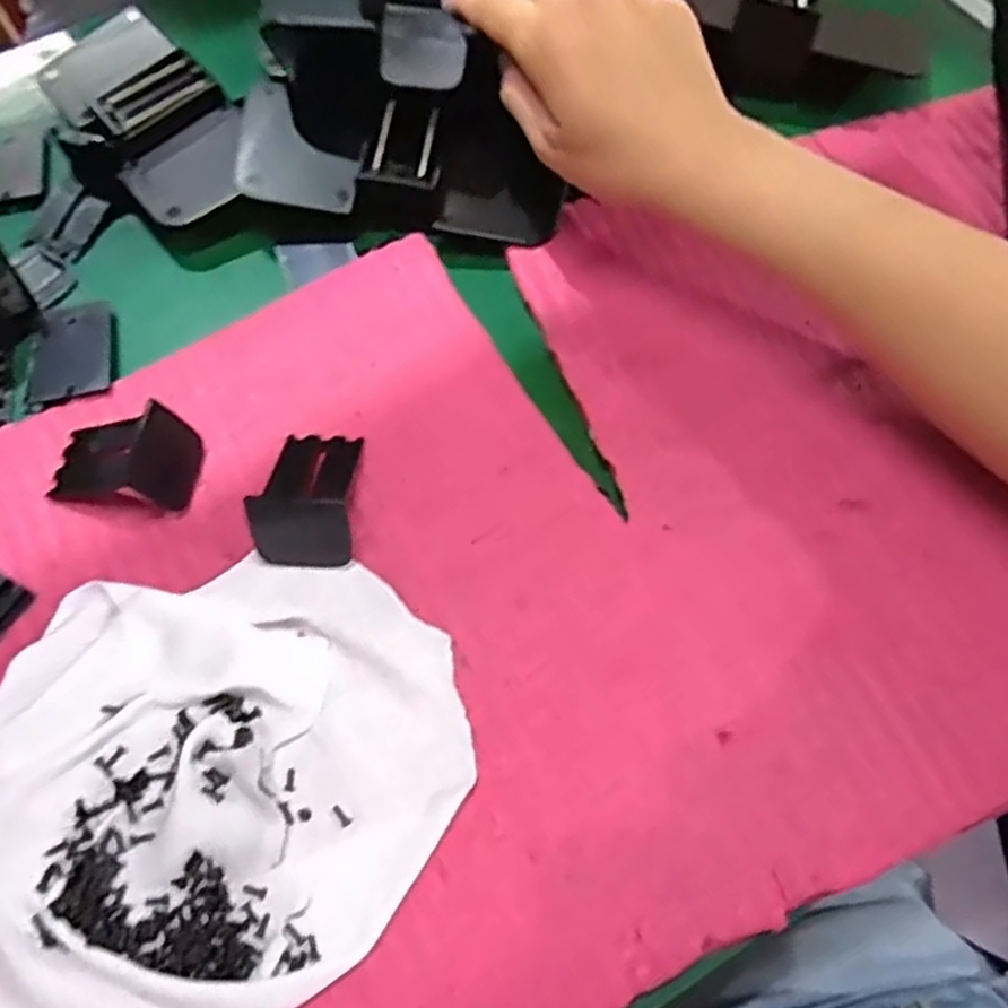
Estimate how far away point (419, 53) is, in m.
0.38
